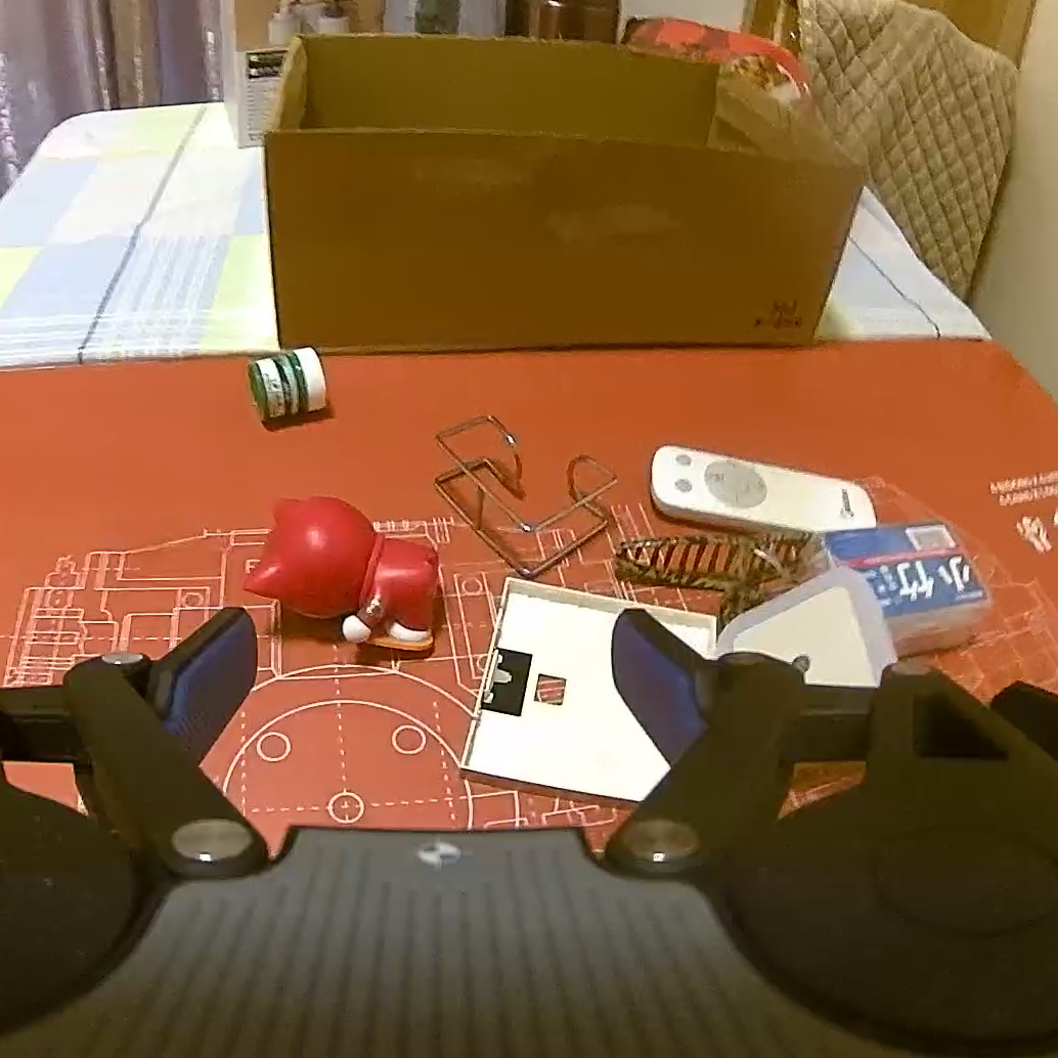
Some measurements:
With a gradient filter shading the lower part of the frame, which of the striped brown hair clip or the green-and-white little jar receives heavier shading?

The striped brown hair clip

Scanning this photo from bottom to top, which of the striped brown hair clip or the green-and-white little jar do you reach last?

The green-and-white little jar

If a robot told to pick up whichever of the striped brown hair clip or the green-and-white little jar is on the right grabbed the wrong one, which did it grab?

The green-and-white little jar

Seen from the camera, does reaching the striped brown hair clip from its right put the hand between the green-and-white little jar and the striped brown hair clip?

No

